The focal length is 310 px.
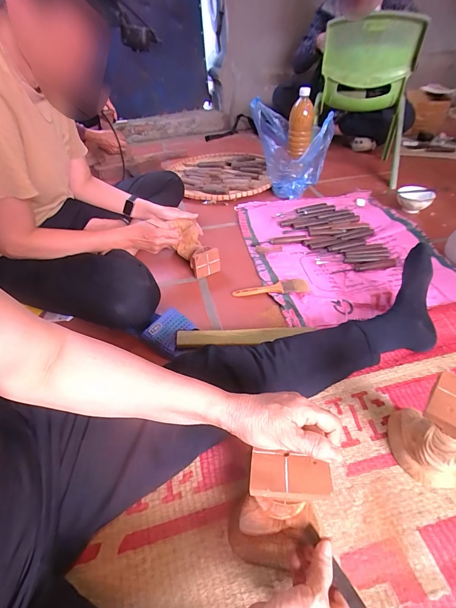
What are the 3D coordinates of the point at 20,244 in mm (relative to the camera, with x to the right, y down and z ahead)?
(-416, -119, 630)

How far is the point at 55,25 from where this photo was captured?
1.507 feet

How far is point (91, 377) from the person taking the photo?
32.6cm

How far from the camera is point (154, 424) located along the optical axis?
1.353ft

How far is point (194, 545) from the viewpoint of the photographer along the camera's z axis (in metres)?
0.408

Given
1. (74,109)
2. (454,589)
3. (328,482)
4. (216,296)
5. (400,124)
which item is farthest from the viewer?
(400,124)

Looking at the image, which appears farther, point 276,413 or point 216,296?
point 216,296

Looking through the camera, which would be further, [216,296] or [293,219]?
[293,219]

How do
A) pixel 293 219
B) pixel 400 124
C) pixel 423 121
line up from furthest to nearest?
pixel 423 121
pixel 400 124
pixel 293 219

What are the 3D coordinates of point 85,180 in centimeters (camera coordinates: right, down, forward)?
(-38.0, -32.9, 83.5)

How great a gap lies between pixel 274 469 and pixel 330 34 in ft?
4.477

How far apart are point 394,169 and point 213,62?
1050mm

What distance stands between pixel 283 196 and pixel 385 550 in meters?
1.008

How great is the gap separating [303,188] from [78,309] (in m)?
0.870

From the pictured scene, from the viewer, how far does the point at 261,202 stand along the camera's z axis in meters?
1.095

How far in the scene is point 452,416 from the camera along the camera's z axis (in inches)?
13.63

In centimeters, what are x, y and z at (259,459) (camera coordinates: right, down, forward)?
(3.2, 16.0, 32.1)

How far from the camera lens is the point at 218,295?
774 mm

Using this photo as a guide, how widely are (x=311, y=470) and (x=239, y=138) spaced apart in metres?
1.762

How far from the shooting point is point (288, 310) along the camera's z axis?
27.91 inches

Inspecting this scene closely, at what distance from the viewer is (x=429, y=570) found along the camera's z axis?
1.232 feet

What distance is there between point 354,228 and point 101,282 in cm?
73.5

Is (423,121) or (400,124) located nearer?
(400,124)
